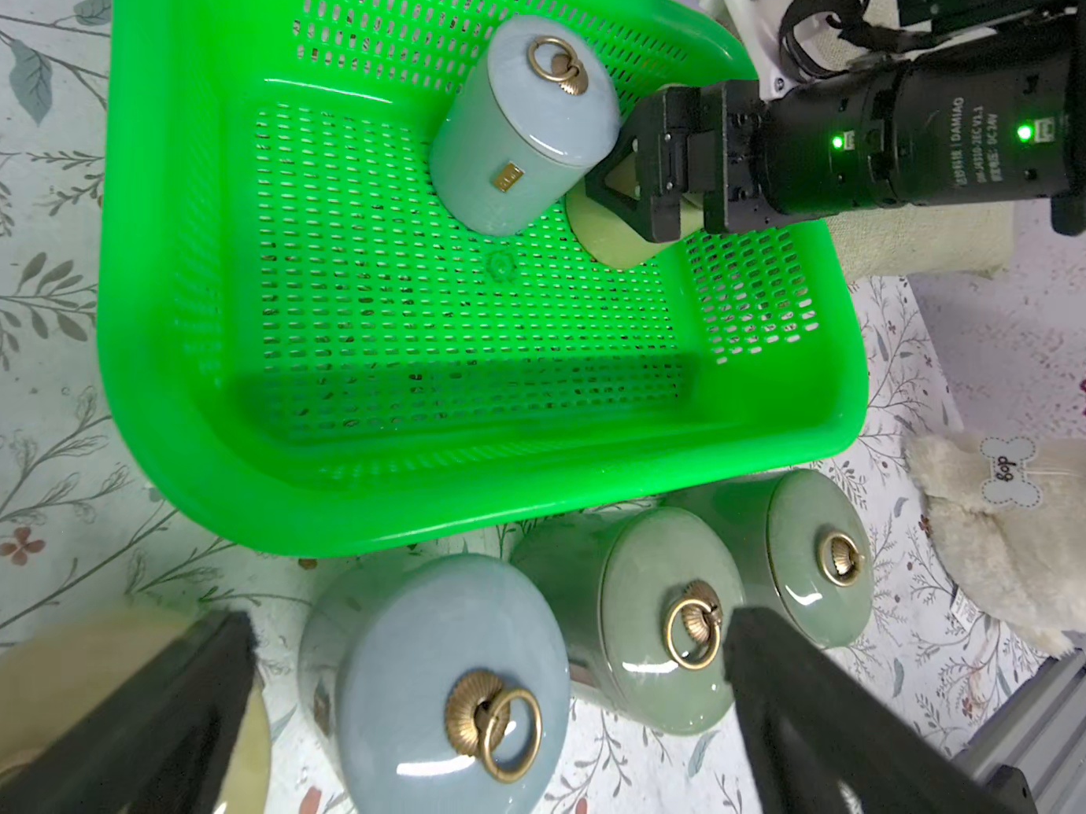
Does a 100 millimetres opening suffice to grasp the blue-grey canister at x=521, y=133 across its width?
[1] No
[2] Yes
[2] Yes
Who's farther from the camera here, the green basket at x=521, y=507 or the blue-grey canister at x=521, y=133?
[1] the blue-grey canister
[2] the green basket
[1] the blue-grey canister
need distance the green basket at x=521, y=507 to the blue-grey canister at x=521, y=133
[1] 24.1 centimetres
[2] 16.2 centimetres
[2] 16.2 centimetres
